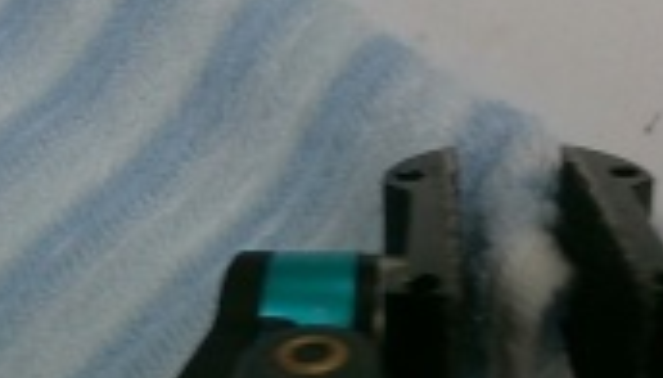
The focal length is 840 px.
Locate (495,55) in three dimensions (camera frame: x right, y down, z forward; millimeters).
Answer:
(26, -21, 128)

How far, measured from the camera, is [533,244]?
0.297ft

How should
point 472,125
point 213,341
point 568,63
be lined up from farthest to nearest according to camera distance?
point 568,63, point 472,125, point 213,341

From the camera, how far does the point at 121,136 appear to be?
113mm

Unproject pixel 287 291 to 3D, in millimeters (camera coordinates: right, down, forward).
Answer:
(-4, 9, 78)

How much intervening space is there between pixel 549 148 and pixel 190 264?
0.148 feet

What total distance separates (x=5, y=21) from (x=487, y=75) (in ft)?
0.237

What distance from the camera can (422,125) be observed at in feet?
0.328

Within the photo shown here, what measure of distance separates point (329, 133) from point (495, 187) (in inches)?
0.85

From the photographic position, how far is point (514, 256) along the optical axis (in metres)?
0.090

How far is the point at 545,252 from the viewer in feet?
0.295

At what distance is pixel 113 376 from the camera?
9.9 centimetres

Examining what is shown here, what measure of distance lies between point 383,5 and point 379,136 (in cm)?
4.2

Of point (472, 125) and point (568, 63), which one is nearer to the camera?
point (472, 125)

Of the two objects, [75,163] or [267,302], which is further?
[75,163]

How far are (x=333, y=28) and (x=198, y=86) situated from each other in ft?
0.064

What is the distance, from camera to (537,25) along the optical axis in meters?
0.129

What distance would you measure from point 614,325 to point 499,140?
0.098 ft

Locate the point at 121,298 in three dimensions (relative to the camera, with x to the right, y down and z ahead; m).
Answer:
(-0.025, 0.013, 0.103)

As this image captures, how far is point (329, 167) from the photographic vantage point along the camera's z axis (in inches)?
4.03

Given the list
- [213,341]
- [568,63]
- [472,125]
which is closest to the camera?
[213,341]

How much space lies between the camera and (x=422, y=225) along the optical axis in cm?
7.9

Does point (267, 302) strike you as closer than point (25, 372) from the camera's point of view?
Yes
